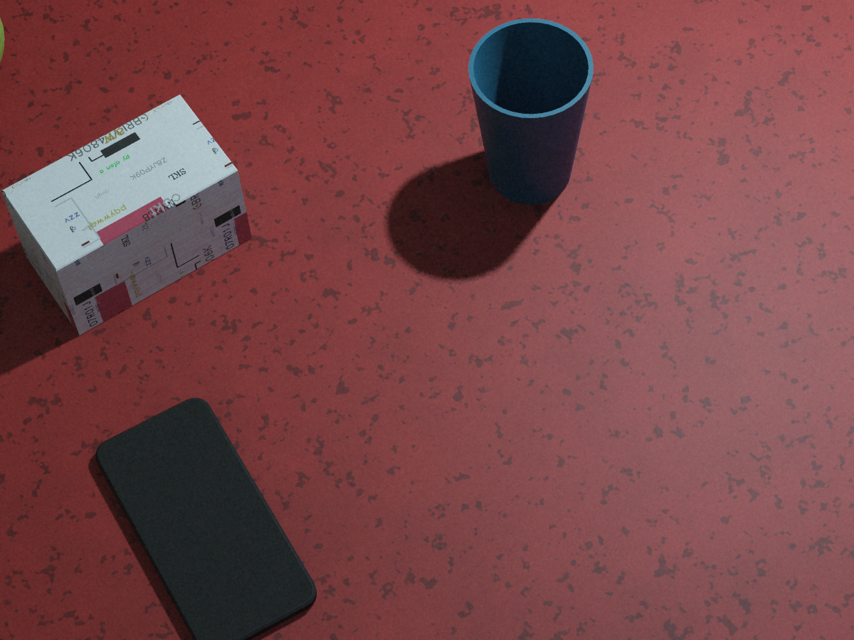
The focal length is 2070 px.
How far back from the lens is the cup at pixel x=530, y=84? Answer: 132 centimetres
Give me the depth of the box at pixel x=129, y=213. Answer: 126 centimetres
Is the spot at pixel x=146, y=354 at less than 300 centimetres from the camera? Answer: yes
How much distance separates the camera from the spot at pixel x=60, y=178? Answer: 127 centimetres
distance from camera to the phone at pixel x=205, y=525? Answer: 122 centimetres
Could you estimate how far the spot at pixel x=145, y=289 is from the camera? Answer: 131 centimetres
